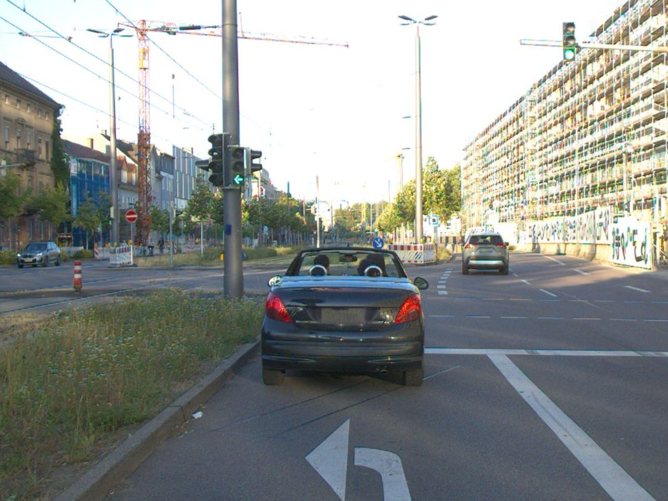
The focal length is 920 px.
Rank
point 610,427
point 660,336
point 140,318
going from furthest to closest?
1. point 660,336
2. point 140,318
3. point 610,427

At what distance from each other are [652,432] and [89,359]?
17.7ft

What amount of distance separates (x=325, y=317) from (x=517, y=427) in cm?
239

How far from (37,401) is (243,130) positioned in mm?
13228

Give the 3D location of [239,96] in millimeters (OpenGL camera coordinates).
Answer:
(-2043, 3201, -20203)

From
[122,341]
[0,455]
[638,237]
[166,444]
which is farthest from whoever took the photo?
[638,237]

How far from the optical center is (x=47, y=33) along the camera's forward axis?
2056 cm

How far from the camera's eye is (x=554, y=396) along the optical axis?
346 inches

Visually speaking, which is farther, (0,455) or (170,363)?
(170,363)

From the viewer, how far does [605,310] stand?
62.2 ft

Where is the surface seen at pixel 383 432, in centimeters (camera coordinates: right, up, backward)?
(38, -135, -717)

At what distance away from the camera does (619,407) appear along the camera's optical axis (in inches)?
322

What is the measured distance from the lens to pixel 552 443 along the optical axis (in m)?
6.81

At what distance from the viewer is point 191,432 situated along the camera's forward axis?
23.5ft

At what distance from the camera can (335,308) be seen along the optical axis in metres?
9.12

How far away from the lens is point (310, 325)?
9187 millimetres

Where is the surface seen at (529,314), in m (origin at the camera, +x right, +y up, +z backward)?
(3.82, -1.20, -17.79)

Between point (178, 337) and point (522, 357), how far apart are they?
4.32 m

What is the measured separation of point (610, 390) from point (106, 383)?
191 inches

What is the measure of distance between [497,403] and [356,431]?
6.28 feet

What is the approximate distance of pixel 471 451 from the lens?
21.5 ft

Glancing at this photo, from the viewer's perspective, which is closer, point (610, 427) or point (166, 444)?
point (166, 444)

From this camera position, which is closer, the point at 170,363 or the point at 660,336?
the point at 170,363
